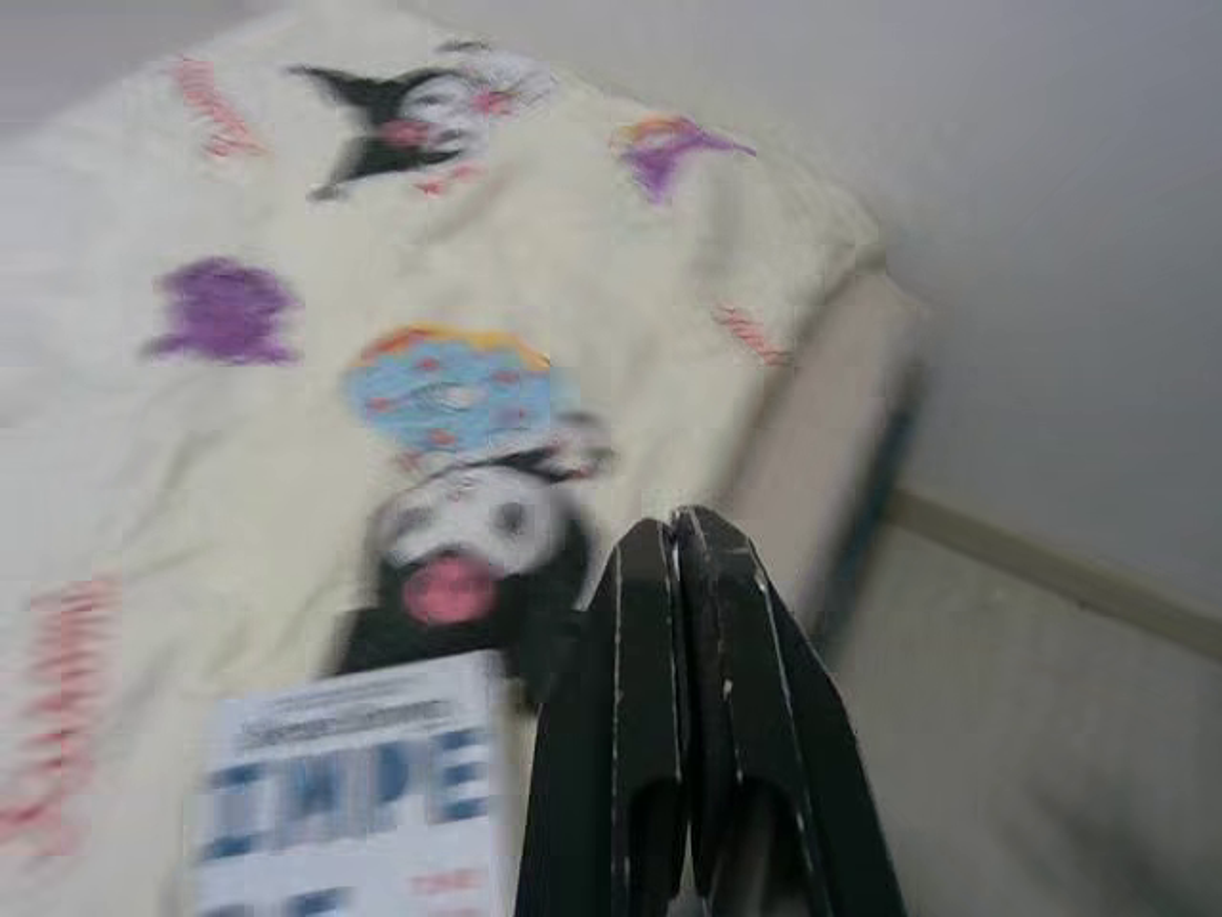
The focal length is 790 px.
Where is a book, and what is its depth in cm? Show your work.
Pixel: (352, 784)
Edges: (205, 784), (506, 784)
Size in the image = 506 - 205 = 301 px
Physical size ~ 14.1 cm
Distance from the camera = focal length * physical size / size in the image = 790 * 14.1 / 301 = 37.0 cm
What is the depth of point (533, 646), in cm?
43.4
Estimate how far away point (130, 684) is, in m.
0.398
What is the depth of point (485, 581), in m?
0.445
